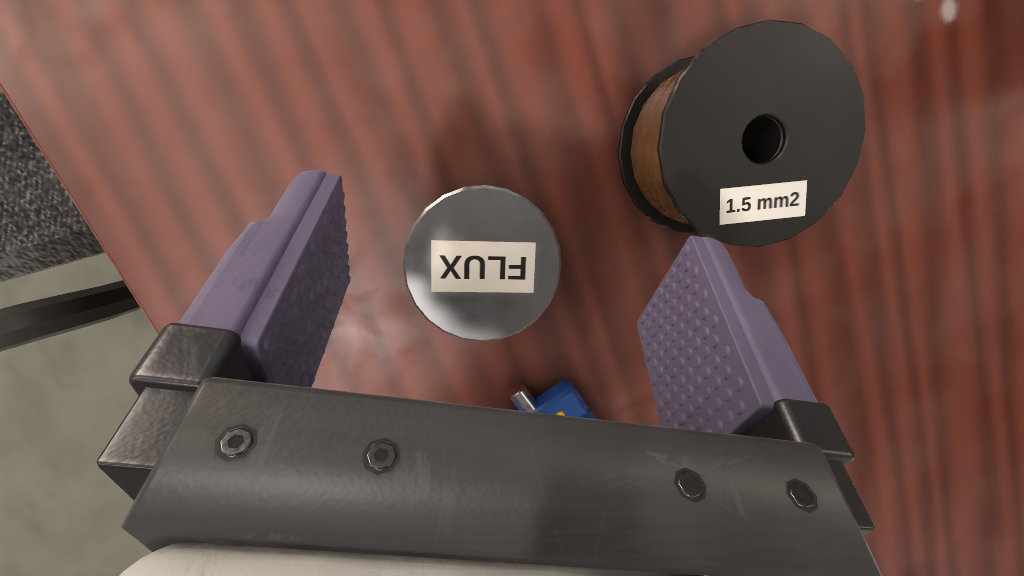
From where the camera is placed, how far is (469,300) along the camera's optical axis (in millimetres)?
181

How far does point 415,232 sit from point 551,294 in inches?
2.29

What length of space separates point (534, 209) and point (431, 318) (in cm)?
5.9

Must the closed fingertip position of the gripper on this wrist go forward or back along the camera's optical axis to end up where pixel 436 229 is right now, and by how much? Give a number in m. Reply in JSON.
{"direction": "forward", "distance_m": 0.043}

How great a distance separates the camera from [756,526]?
0.063 m

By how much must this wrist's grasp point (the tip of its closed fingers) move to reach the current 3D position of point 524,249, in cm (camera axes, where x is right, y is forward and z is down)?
(0.5, 4.7, -0.7)

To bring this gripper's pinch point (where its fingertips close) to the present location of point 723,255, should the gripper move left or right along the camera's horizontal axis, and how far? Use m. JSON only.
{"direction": "right", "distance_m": 0.055}

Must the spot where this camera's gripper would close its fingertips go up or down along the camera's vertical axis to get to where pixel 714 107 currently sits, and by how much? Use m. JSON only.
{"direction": "up", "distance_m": 0.059}

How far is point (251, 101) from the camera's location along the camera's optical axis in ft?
0.661

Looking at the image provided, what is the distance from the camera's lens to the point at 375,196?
0.216 m

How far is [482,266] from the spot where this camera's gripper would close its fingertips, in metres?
0.049

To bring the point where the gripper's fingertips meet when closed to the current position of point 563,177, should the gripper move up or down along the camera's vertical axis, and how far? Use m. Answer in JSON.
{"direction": "up", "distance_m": 0.045}

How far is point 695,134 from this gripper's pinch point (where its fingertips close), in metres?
0.096

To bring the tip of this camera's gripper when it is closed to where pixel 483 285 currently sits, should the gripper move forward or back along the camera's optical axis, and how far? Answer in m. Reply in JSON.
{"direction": "forward", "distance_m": 0.049}

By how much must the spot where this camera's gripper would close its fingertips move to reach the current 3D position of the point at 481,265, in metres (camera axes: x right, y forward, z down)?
(-0.011, 0.047, 0.000)

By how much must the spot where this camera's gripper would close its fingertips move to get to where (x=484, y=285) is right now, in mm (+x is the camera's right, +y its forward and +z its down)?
(-10, 49, 7)

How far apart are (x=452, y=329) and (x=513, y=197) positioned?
0.187ft

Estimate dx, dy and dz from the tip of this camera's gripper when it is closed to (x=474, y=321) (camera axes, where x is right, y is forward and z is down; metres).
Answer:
(-0.015, 0.052, 0.022)

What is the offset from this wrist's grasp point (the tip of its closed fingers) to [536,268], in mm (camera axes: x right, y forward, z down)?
(10, 50, 1)

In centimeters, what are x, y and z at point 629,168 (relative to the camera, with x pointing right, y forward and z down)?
(5.7, 22.2, -5.8)
